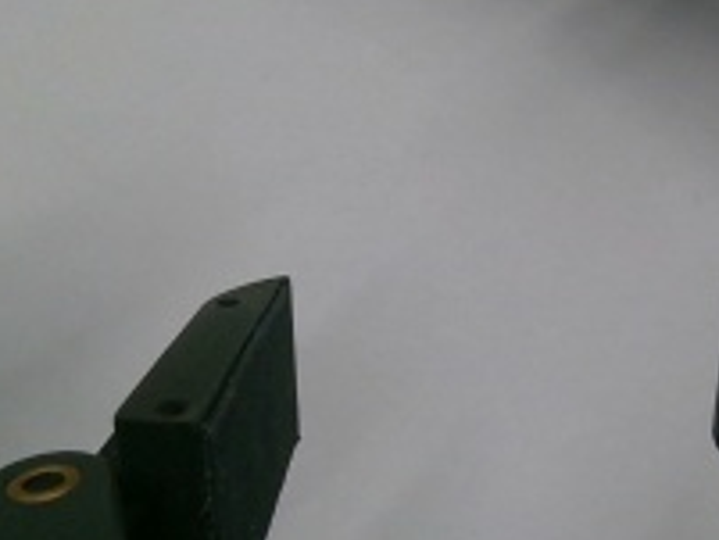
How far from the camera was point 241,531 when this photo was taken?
7.9 centimetres

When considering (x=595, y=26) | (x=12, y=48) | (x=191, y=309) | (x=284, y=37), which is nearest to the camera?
(x=191, y=309)

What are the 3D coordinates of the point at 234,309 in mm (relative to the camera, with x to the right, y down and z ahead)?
(-15, 5, 98)

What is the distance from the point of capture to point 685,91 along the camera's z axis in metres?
0.284

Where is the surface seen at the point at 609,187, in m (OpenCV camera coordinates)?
(0.081, -0.027, 0.247)

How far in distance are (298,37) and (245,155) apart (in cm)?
5.6

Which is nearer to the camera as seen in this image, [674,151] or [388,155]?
[388,155]

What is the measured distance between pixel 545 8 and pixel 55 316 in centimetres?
20.8

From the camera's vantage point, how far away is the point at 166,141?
22.6 cm

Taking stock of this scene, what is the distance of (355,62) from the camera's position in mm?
259

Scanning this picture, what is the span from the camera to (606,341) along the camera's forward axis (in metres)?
0.213

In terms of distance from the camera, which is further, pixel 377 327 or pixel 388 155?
pixel 388 155

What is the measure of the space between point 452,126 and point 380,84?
1.06 inches

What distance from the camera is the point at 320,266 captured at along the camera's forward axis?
0.210 meters

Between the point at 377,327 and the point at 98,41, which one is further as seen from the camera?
the point at 98,41

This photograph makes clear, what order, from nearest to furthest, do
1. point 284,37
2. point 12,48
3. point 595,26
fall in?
point 12,48 < point 284,37 < point 595,26

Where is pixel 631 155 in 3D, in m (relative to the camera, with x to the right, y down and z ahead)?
(0.092, -0.039, 0.258)

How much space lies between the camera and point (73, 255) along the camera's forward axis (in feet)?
0.655

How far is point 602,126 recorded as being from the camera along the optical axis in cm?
26.4

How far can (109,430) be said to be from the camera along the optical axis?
0.176 m

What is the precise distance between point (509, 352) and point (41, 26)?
0.547 ft

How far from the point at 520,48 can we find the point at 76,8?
146 mm

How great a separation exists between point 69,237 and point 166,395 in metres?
0.139
